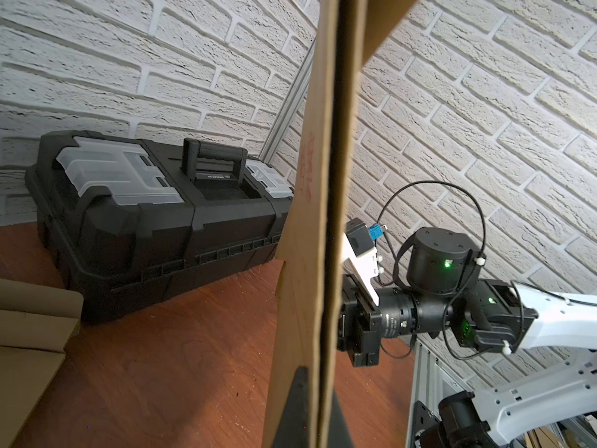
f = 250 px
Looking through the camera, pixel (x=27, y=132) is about 0.394 m away.
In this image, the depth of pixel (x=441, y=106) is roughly 0.612 m.
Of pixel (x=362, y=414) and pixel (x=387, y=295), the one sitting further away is pixel (x=362, y=414).
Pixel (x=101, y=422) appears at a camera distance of 0.292 m.
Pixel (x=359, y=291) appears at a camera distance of 0.307 m.
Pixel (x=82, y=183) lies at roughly 0.297 m from the camera.
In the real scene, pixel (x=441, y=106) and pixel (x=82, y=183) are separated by 0.713 m, point to point.
